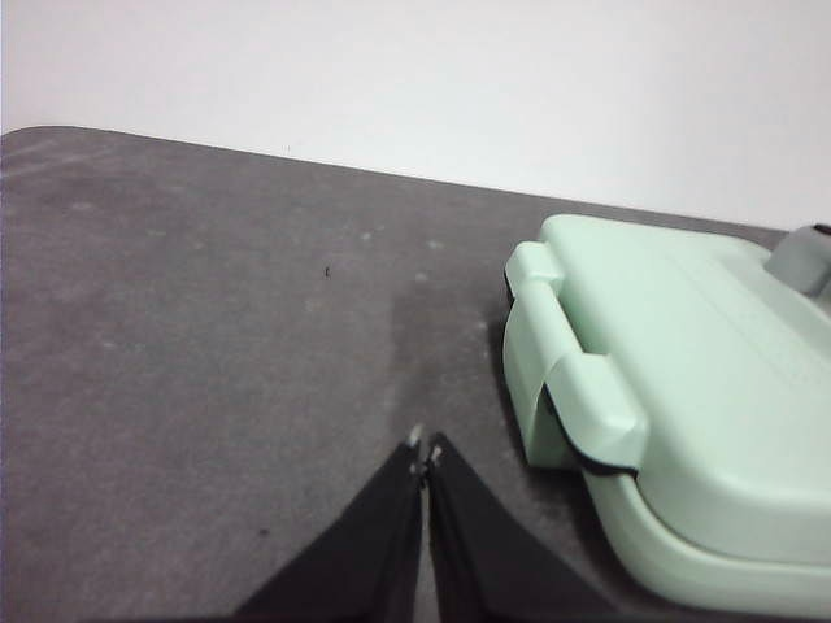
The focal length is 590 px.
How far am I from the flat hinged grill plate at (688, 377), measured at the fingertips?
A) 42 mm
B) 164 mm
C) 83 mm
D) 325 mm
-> B
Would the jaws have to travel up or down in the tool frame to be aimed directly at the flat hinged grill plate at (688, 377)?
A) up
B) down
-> B
